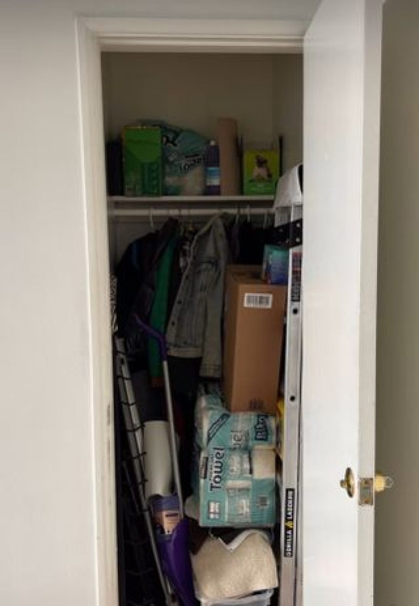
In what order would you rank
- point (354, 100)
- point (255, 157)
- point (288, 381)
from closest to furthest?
point (354, 100) → point (288, 381) → point (255, 157)

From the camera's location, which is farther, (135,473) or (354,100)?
(135,473)

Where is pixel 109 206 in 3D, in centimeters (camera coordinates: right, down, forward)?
(-45, -43, 262)

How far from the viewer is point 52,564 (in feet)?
5.47

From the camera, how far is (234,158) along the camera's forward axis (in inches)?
112

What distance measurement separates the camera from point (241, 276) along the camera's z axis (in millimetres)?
2346

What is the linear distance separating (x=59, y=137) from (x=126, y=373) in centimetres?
105

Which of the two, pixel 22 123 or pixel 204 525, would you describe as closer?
pixel 22 123

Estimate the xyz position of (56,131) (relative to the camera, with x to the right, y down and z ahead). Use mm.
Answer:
(-405, -454, 1538)

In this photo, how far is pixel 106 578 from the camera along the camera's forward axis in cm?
169

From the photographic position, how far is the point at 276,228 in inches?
87.7

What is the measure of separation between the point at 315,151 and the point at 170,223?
134cm

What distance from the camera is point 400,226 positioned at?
1373 mm

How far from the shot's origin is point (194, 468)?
242cm

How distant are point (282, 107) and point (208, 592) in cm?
213

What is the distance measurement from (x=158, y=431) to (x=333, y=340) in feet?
4.06

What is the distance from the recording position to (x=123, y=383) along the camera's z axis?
226 centimetres

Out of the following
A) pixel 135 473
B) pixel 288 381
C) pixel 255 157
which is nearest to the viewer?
pixel 288 381

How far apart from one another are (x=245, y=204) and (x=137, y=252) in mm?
597

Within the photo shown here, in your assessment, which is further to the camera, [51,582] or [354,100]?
[51,582]

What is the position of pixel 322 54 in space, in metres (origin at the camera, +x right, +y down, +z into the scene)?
(0.27, -0.59, 1.38)

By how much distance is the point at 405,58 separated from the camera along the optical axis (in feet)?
4.38

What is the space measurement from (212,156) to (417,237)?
5.64ft
